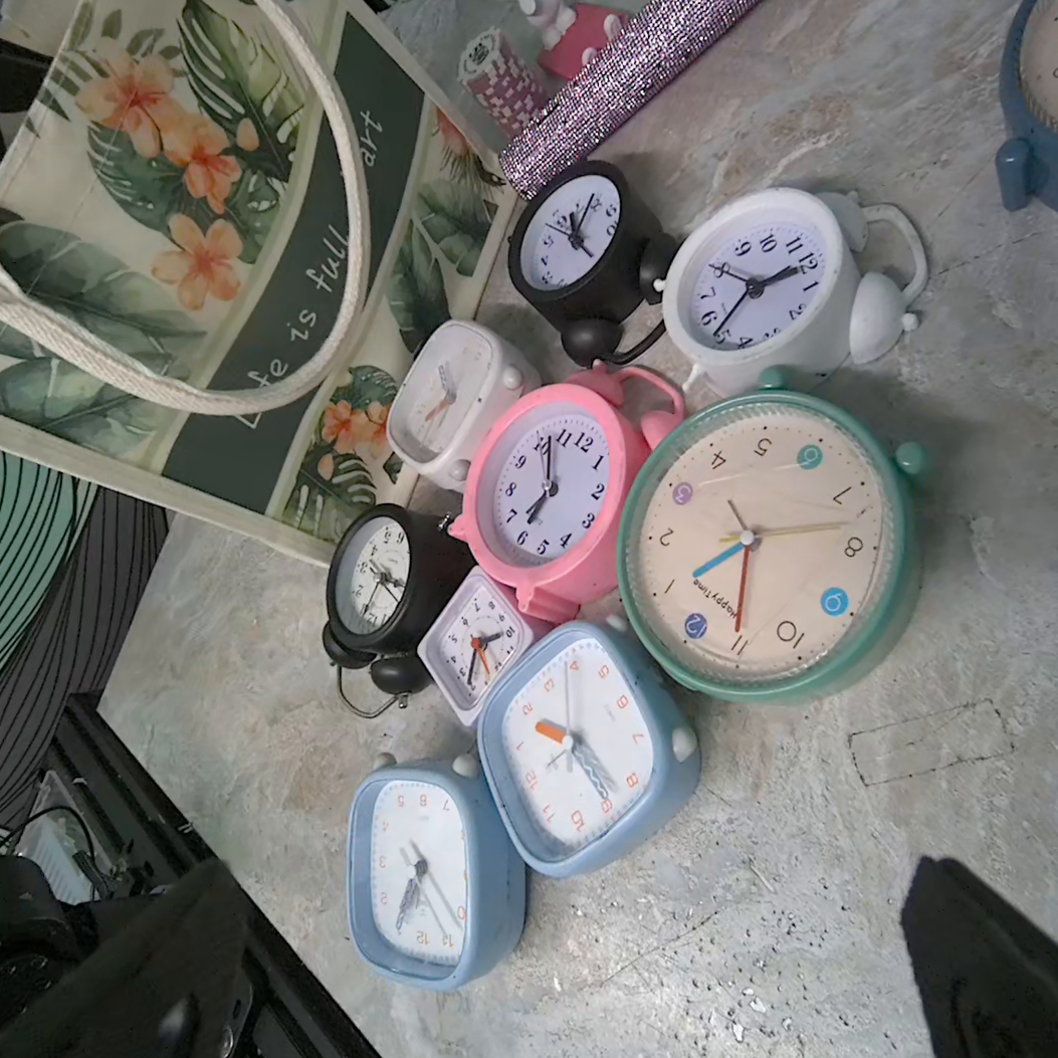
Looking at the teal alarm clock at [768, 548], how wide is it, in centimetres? 12.5
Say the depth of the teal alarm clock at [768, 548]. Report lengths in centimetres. 28.8
